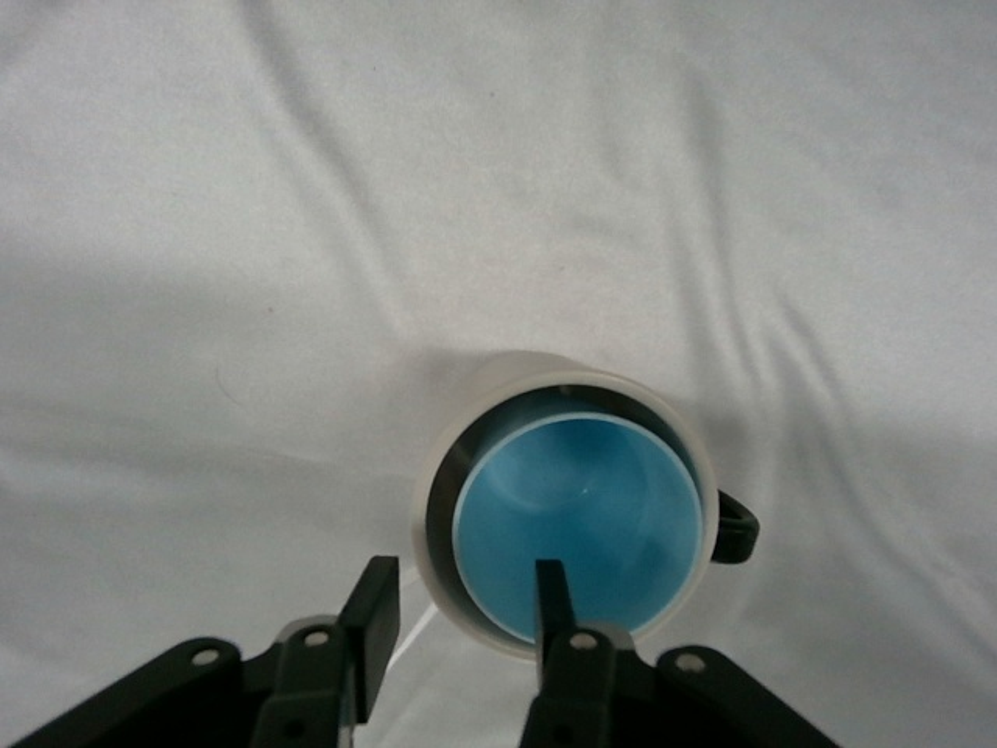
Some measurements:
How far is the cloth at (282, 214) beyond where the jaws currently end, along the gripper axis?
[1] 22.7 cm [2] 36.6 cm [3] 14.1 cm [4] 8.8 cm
4
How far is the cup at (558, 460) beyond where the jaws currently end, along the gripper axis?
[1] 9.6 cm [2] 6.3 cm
1
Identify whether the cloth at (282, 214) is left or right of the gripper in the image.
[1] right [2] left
2
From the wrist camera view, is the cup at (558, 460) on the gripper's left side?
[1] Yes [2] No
2
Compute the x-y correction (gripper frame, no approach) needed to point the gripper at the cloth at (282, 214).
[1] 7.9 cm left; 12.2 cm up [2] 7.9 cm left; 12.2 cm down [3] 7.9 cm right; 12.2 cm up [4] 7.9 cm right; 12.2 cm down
1
